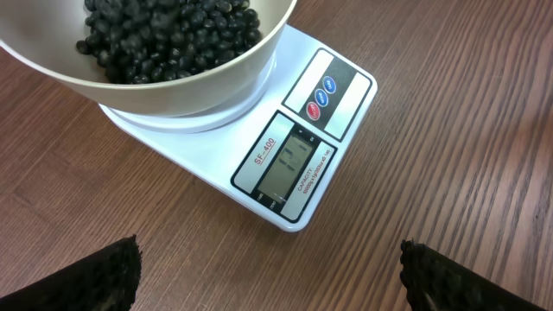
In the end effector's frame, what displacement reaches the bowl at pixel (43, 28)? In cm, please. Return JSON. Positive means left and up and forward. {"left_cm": 14.2, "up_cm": 6.8, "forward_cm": 11.5}
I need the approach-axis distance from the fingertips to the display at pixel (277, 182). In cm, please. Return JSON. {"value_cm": 10.3}
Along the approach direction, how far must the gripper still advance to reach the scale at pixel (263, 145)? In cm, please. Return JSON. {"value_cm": 12.0}
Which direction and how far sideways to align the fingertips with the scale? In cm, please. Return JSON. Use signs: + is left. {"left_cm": 1.0}
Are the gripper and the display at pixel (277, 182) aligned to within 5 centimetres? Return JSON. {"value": true}
